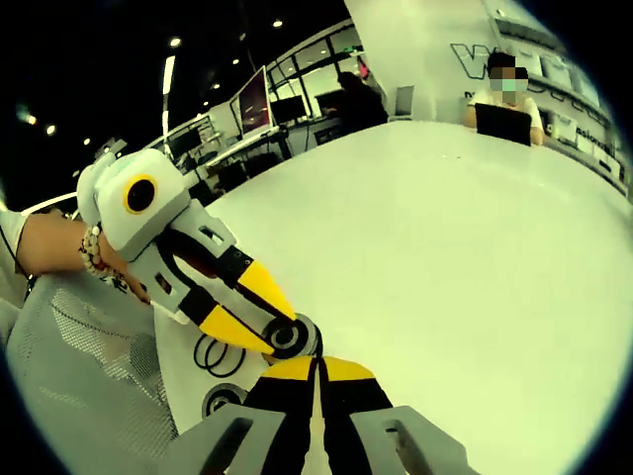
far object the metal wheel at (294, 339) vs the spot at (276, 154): the spot at (276, 154)
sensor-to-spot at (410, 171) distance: 32.3 centimeters
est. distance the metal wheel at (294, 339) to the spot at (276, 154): 247.8 centimeters
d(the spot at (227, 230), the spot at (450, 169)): 36.4 centimeters
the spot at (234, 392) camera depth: 10.6 centimeters
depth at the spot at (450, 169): 29.8 centimeters
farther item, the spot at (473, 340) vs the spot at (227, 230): the spot at (227, 230)
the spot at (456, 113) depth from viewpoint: 152.7 centimeters
